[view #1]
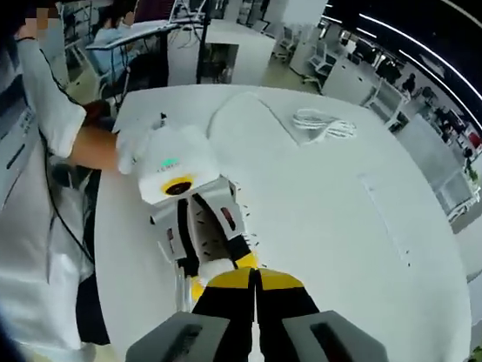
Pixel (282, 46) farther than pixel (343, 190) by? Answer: approximately 115.0 inches
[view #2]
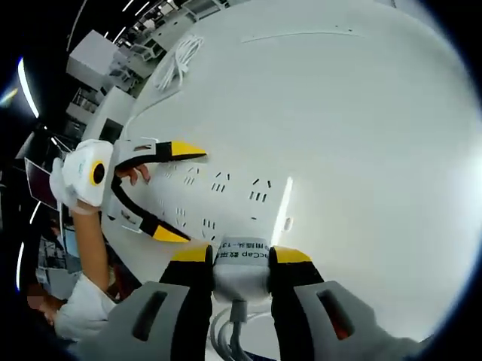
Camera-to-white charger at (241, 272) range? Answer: approximately 3.1 inches
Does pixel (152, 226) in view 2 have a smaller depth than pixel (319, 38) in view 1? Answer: yes
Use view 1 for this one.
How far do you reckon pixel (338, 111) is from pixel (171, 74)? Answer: approximately 65.8 inches
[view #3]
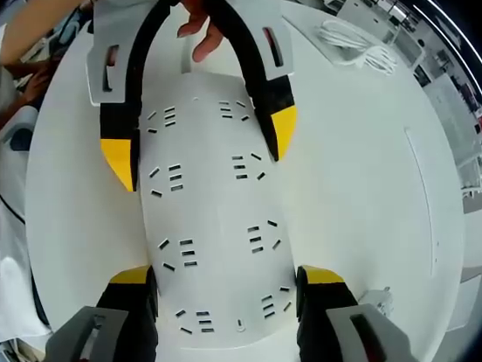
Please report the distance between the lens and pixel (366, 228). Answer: approximately 6.2 inches
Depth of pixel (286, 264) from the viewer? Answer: approximately 4.2 inches
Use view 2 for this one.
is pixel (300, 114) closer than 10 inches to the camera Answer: yes
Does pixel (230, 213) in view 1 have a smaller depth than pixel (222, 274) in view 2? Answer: no
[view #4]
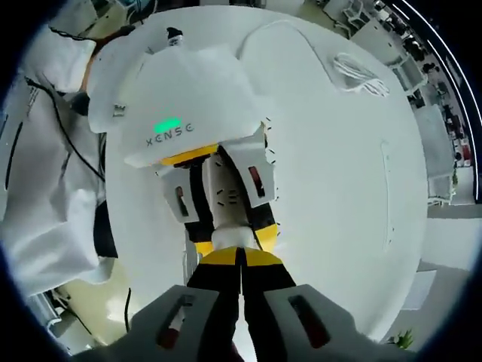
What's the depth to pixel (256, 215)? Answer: approximately 5.3 inches
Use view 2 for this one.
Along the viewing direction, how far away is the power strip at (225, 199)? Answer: approximately 6.2 inches
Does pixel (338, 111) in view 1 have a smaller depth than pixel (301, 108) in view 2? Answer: no
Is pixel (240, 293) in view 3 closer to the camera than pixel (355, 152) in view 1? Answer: yes
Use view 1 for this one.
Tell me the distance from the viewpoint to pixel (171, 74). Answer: approximately 62.1 inches
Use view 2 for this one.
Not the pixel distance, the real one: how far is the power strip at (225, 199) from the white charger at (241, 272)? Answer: approximately 3.4 inches
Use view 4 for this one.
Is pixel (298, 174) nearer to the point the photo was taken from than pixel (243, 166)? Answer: no
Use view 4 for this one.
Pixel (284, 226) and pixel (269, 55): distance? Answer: approximately 12.3 inches
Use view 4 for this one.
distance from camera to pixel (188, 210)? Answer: approximately 5.3 inches
